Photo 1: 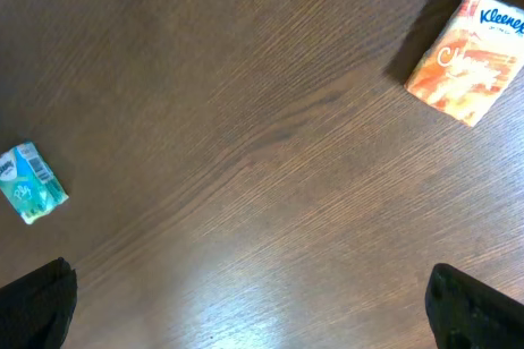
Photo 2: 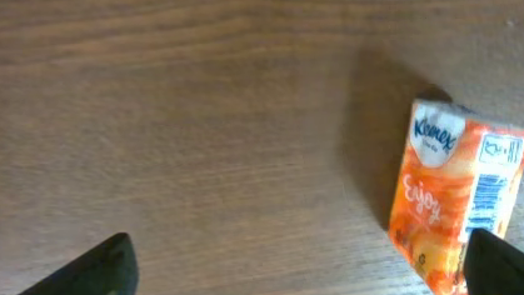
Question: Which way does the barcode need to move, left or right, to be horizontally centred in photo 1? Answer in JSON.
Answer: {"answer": "right"}

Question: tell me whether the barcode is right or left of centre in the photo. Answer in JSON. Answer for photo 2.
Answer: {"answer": "right"}

